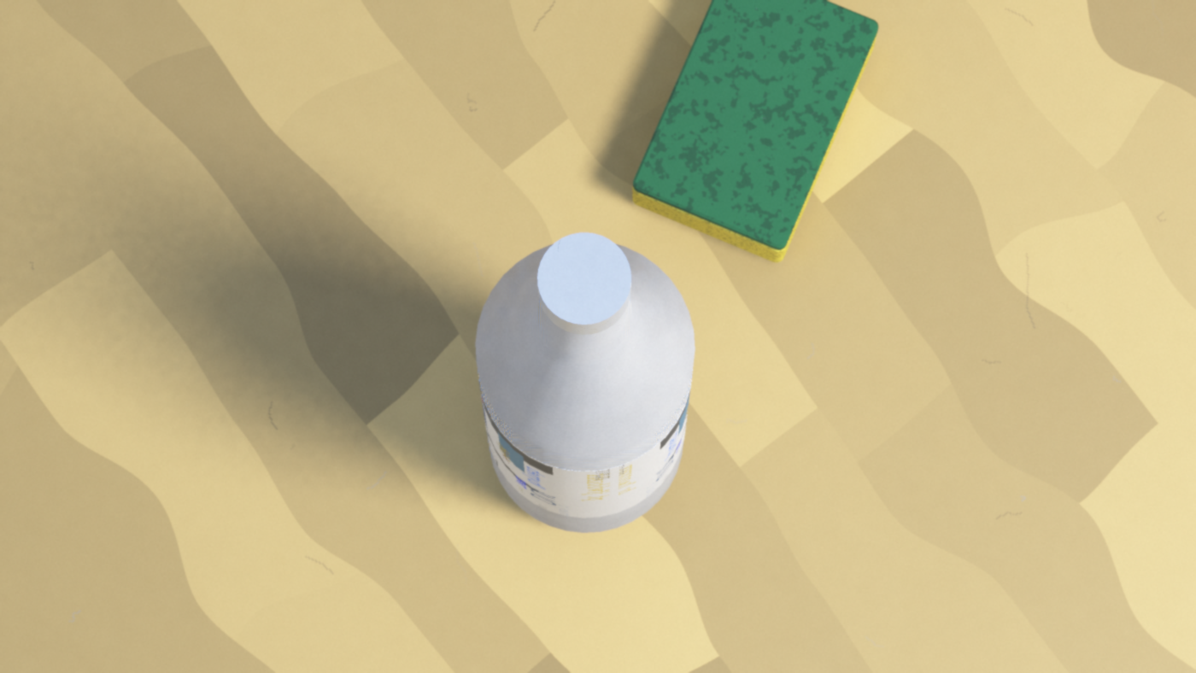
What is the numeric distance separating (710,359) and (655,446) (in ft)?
0.530

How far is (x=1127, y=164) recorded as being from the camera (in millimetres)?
1652

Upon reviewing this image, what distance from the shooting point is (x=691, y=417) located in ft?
5.357

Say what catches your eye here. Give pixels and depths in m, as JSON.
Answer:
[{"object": "sponge", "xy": [754, 119], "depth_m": 1.625}]

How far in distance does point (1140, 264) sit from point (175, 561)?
0.395 metres

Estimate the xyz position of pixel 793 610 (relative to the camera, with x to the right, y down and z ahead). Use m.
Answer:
(0.075, 0.106, 1.618)

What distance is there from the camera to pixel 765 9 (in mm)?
1633

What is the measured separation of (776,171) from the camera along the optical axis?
5.317 feet

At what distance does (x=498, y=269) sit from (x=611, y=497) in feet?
0.456

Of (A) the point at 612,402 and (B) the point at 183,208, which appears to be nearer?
(A) the point at 612,402

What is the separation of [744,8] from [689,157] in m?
0.063

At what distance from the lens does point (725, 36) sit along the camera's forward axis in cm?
163.1

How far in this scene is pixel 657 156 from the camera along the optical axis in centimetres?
162.2

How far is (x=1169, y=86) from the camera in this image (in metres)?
1.658

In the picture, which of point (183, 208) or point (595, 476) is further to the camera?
point (183, 208)

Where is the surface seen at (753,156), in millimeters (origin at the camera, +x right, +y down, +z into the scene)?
(60, -70, 1622)

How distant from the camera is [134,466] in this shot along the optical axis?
1629mm
